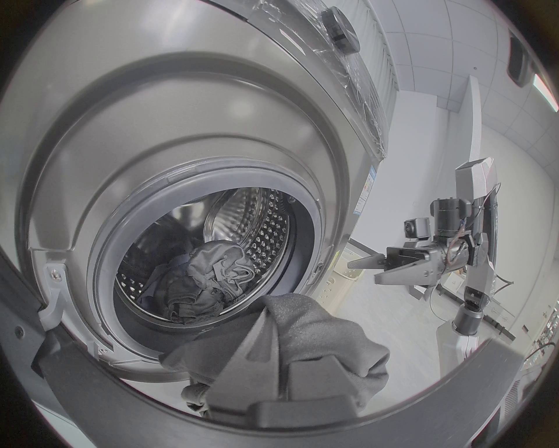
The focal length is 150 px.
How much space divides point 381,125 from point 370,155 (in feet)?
0.226

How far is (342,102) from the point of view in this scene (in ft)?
0.450

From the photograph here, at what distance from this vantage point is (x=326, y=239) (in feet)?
0.961

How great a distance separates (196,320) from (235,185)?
0.286 metres

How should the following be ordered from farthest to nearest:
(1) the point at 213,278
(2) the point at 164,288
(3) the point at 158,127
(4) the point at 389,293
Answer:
(4) the point at 389,293
(1) the point at 213,278
(2) the point at 164,288
(3) the point at 158,127

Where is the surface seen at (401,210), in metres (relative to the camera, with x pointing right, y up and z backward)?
(1.833, 0.187, -1.881)

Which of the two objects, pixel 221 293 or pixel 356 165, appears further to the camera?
pixel 221 293

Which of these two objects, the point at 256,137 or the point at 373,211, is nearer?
the point at 256,137

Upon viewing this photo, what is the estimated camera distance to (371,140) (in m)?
0.222

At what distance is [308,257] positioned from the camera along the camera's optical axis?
0.901 feet

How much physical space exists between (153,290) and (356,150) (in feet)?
1.524

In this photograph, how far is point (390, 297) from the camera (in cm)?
114.5

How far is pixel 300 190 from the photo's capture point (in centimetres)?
16.8

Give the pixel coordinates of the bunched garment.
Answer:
(314,339)

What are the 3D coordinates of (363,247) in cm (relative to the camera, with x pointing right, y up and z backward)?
(134.3, -38.7, -220.3)

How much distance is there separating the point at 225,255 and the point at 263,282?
120 mm

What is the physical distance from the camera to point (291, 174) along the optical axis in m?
0.149

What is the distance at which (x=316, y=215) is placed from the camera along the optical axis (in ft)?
0.703
